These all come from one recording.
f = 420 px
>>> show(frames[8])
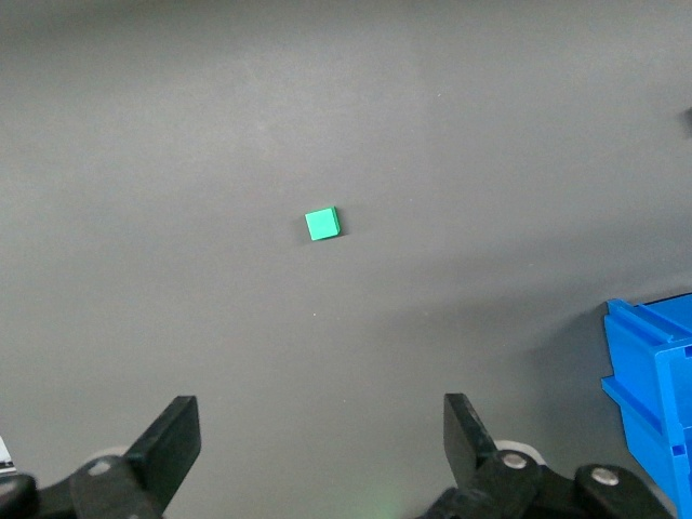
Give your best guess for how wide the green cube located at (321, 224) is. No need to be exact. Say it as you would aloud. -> Two inches.
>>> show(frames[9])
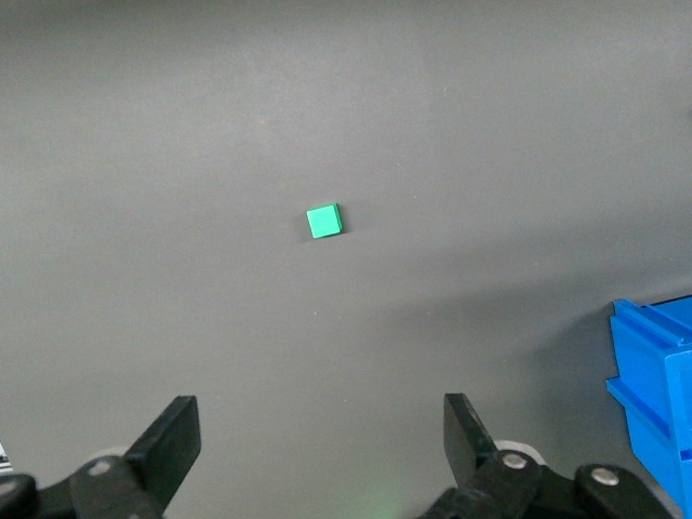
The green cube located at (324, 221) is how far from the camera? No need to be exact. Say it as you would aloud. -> Twenty-two inches.
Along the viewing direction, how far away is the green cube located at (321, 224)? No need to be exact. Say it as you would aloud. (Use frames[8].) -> Twenty-two inches.
